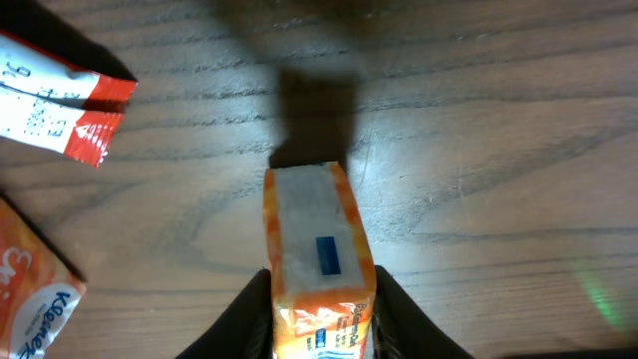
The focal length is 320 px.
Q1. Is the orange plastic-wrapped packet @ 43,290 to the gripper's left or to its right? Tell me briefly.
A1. Left, I think.

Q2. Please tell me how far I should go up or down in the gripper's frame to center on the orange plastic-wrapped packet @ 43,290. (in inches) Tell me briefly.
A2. It's 1.0in down in the gripper's frame.

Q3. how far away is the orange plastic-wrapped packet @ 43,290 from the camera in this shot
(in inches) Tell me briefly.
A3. 5.2in, roughly.

